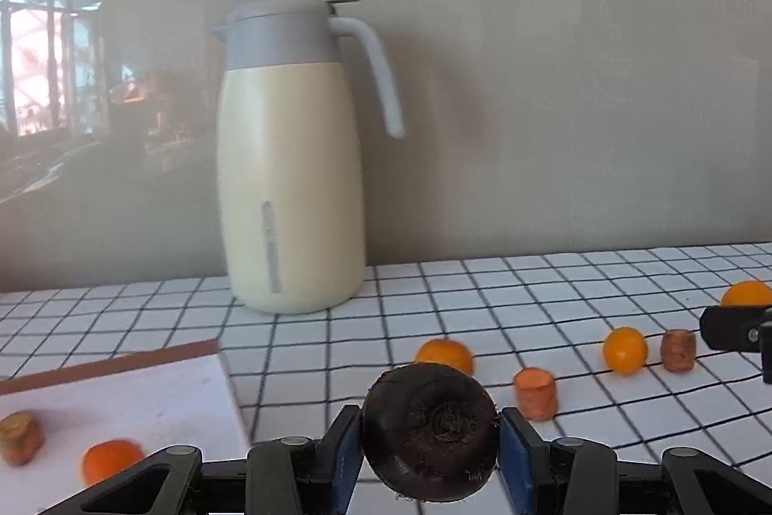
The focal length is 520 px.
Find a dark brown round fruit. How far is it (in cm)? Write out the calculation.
Pixel: (433, 412)
Edges: (430, 363), (430, 501)
Span in pixels = 501 - 363 = 138 px
True span ≈ 3.8 cm
Depth = focal length * true span / span in pixels = 520 * 3.8 / 138 = 14.3 cm
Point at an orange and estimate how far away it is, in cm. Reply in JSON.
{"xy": [110, 461], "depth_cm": 22.3}
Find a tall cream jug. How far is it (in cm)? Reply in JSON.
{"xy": [290, 155], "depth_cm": 40.0}
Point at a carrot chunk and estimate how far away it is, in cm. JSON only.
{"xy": [19, 438], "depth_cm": 23.9}
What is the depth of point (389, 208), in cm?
56.9
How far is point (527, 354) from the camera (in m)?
0.391
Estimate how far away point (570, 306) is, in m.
0.465
